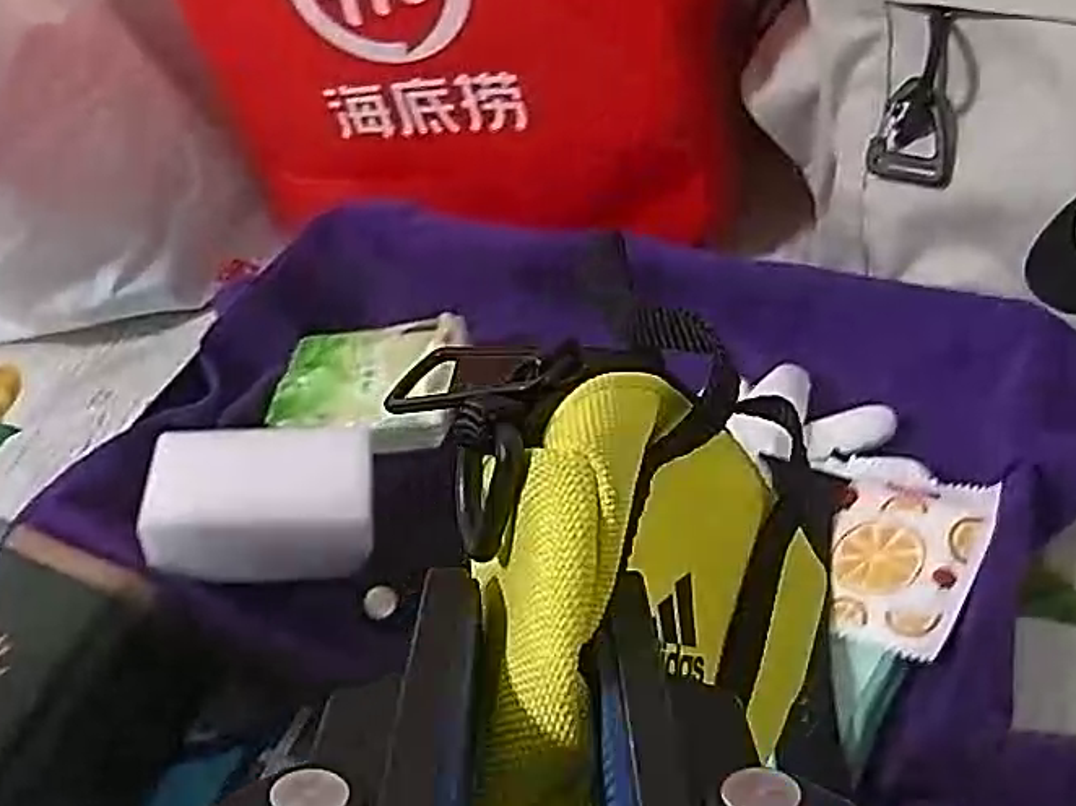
Q: Is a small leftward camera yaw a good way to centre the white sponge?
A: Yes
Q: Turn this picture through a half turn: is the white sponge then on the left or right of it?
A: Right
